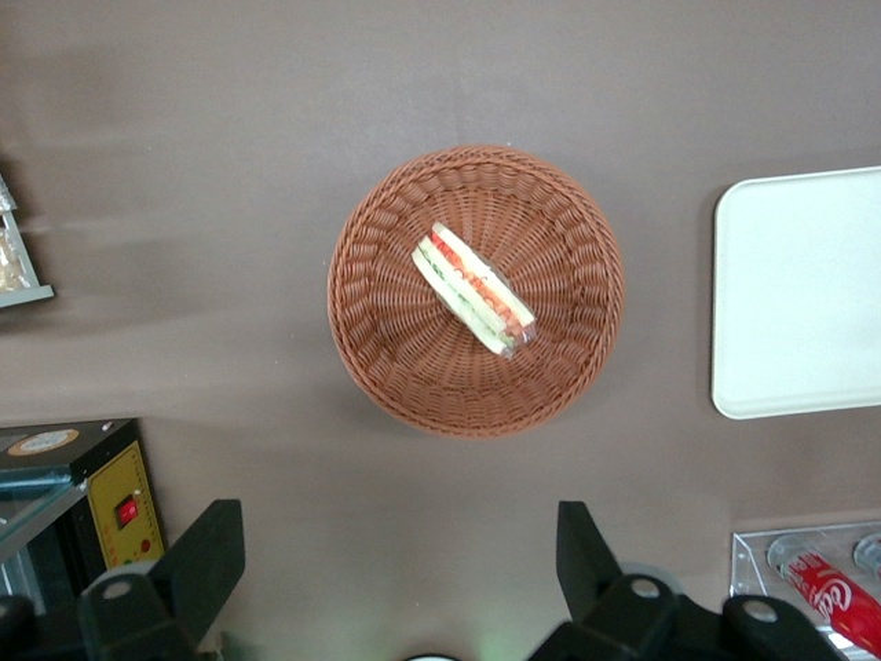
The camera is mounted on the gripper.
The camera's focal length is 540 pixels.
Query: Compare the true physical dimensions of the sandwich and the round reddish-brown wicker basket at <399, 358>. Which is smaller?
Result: The sandwich
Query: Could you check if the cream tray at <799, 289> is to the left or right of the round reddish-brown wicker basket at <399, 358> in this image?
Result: Right
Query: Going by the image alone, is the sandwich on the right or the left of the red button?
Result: Right
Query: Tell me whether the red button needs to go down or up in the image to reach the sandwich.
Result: Up
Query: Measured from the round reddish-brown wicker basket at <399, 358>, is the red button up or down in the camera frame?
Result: Down
